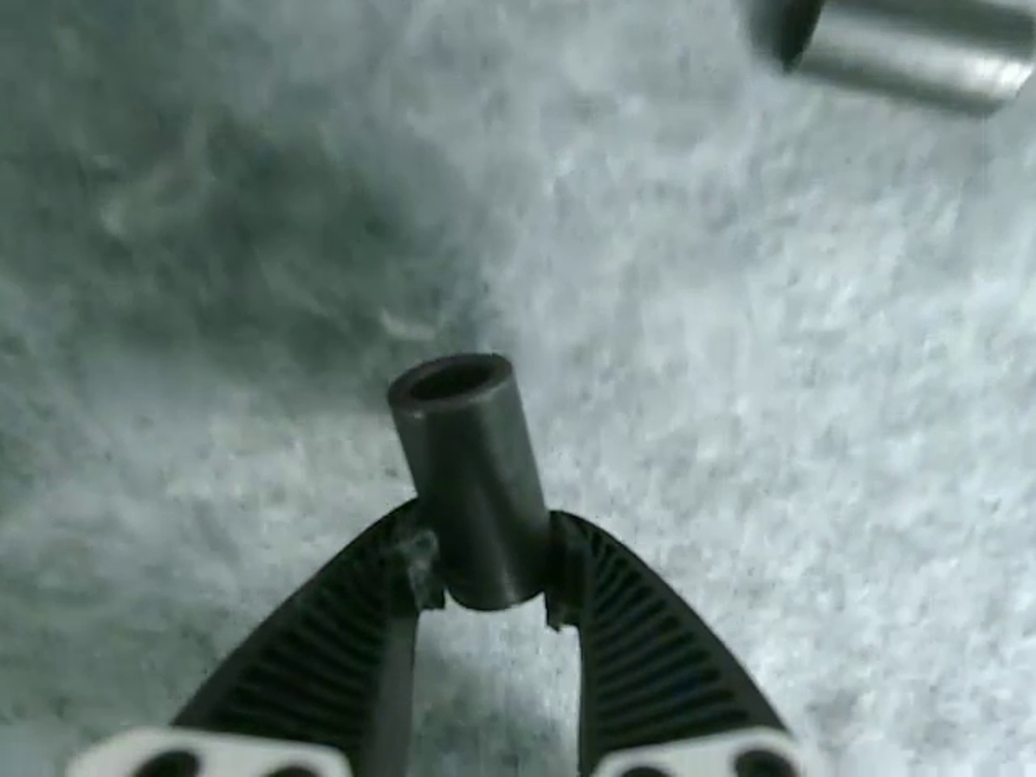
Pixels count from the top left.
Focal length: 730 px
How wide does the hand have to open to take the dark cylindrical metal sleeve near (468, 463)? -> About 1.9 cm
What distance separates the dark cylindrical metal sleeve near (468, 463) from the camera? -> About 10.6 cm
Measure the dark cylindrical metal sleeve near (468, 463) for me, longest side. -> About 4.1 cm
